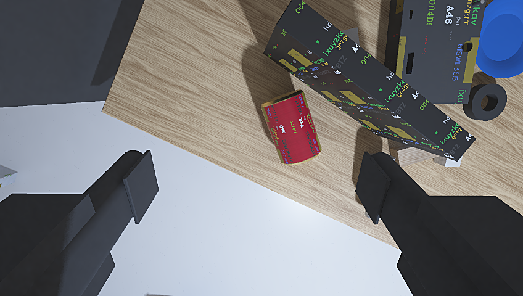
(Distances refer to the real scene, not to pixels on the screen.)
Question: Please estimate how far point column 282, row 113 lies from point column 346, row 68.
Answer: around 0.136 meters

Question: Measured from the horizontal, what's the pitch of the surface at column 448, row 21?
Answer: around 0°

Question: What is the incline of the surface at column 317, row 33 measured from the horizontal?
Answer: around 0°

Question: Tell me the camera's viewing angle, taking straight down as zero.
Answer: around 13°

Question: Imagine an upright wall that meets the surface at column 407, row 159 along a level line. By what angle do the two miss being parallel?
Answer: around 90°

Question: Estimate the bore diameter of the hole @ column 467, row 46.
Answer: around 0.019 meters

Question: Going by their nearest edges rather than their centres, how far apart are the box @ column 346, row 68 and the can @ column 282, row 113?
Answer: around 0.017 meters

